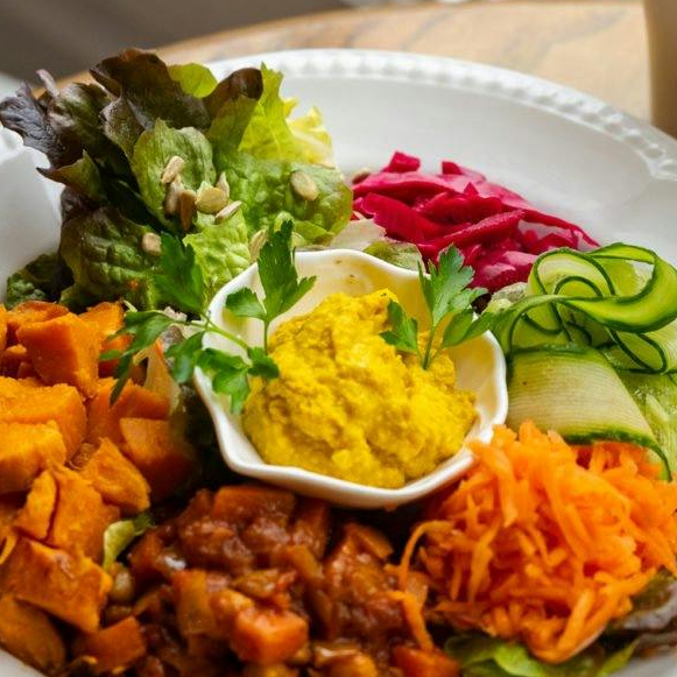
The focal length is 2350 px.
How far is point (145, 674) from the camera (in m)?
0.56
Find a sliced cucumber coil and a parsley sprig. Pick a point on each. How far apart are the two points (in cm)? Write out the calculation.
Sliced cucumber coil: pixel (629, 362), depth: about 60.9 cm
Parsley sprig: pixel (202, 329), depth: about 60.9 cm
Difference across the image: about 11.1 cm
Depth difference = 60.9 - 60.9 = 0.0 cm
Distance = sqrt(difference across the image^2 + depth difference^2) = sqrt(11.1^2 + 0.0^2) = 11.1 cm
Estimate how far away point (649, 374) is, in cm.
60.6
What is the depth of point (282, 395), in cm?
58.9
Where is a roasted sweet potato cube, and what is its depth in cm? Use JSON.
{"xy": [53, 583], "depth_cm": 55.9}
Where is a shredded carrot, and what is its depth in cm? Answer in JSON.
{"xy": [554, 540], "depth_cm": 56.1}
